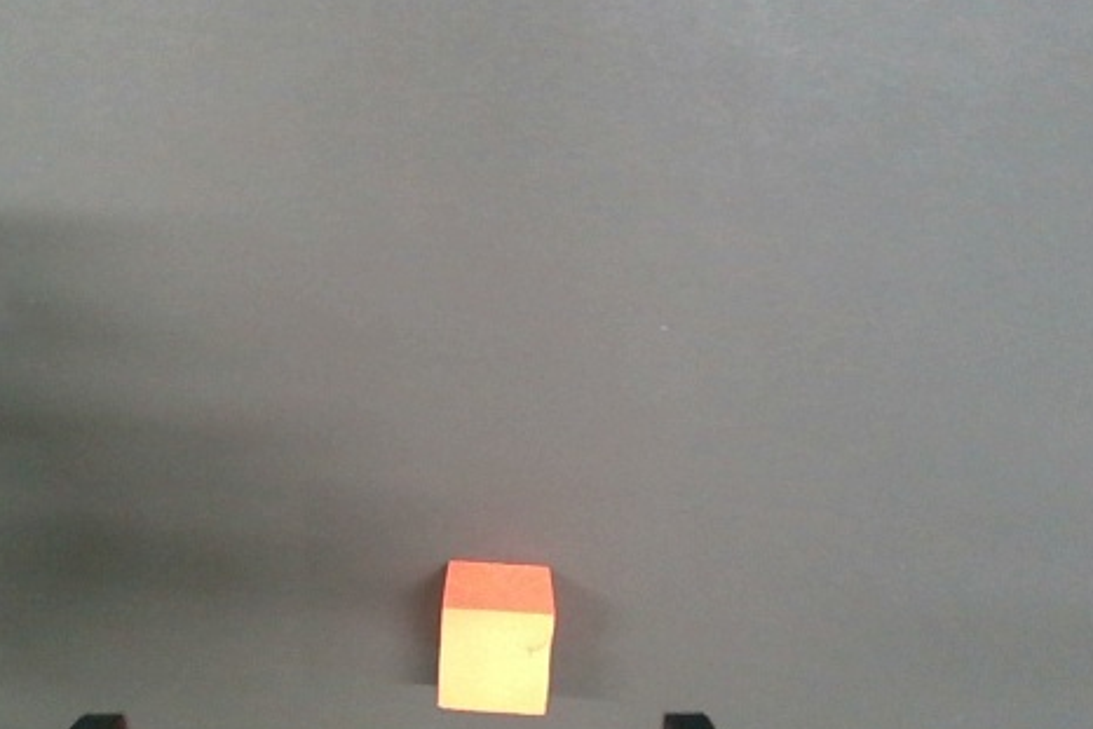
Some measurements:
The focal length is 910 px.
<question>Guess how far the orange-red cube is from the lens. Answer in inches. Format: JSON</question>
<answer>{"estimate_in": 19.5}</answer>
<question>Jaw opening for the orange-red cube in inches? Format: JSON</question>
<answer>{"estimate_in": 2.4}</answer>
